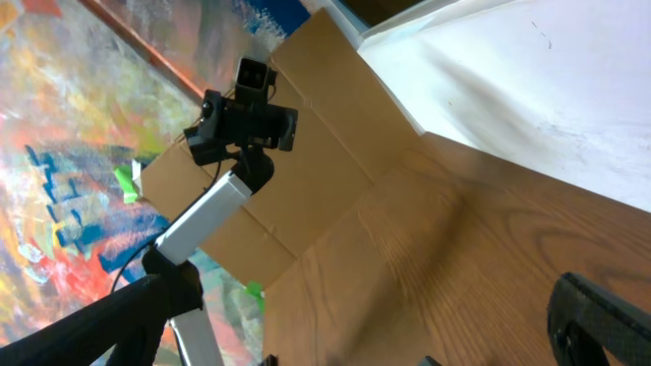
In the real scene, point x=229, y=229 and point x=58, y=254 are separated by 57 cm, point to point.
The Euclidean distance from point x=552, y=175 to point x=541, y=88 measures 25 cm.
The estimated depth of point x=193, y=293 from the camera is 55 cm.
Point x=552, y=175 lies at roughly 59 cm from the camera.
From point x=241, y=239 to point x=465, y=237 it is 76 cm.
